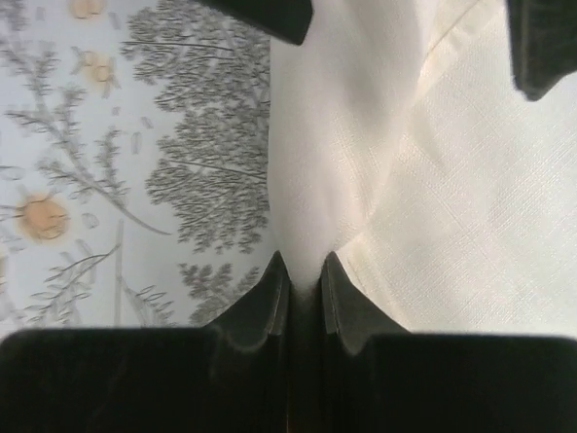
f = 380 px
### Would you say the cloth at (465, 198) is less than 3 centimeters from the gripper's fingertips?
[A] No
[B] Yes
[A] No

